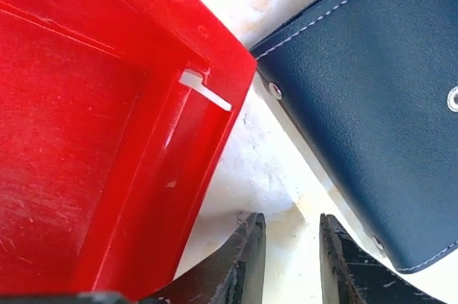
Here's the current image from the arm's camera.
Operator: Along the approach direction, how far must the gripper still advance to reach the card holder at (390, 64)?
(A) 50 mm (B) 33 mm
Robot: (B)
Operator: Would a move to the left bring the gripper in line with the card holder at (390, 64)?
(A) Yes (B) No
Robot: (B)
